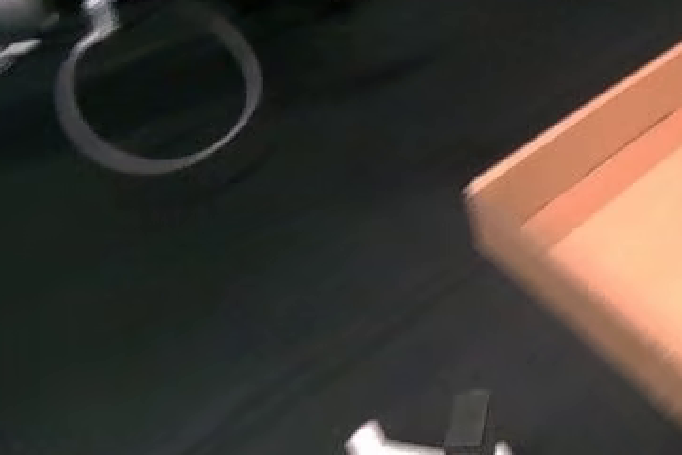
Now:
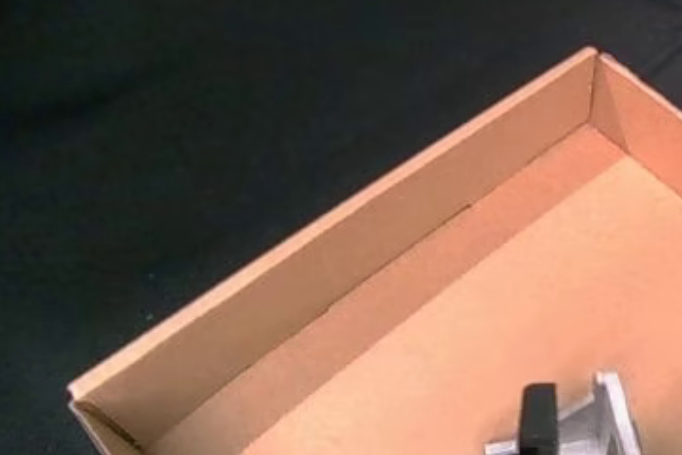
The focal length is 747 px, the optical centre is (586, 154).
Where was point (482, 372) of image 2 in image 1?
out of view
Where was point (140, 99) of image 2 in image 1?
[434, 67]
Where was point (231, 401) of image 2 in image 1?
[539, 223]
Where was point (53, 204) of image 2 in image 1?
[398, 126]
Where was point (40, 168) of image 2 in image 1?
[383, 108]
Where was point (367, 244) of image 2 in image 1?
[614, 128]
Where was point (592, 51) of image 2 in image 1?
out of view
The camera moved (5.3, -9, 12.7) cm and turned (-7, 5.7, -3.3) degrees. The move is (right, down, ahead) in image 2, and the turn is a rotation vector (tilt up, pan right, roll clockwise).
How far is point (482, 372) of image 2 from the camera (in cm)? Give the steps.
In image 1: out of view, so can't triangulate
Depth ≈ 24.6 cm
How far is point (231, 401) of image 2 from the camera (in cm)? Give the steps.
In image 1: (539, 223)
Lens distortion: small
Corrected for the turn = (539, 223) rotated by (7, -5.7, 3.3) degrees = (463, 127)
Parallax in y = 127 − 401 = -274 px
Pixels from centre = 127 − 154 = -27 px
Depth = (focal length × move down − pixels from centre × move ahead) / parallax = (747 × (-9) − (-27) × 12.7) / (-274) = (-6723 − (-342.9)) / (-274) = -6380.1 / (-274) = 23.3 cm
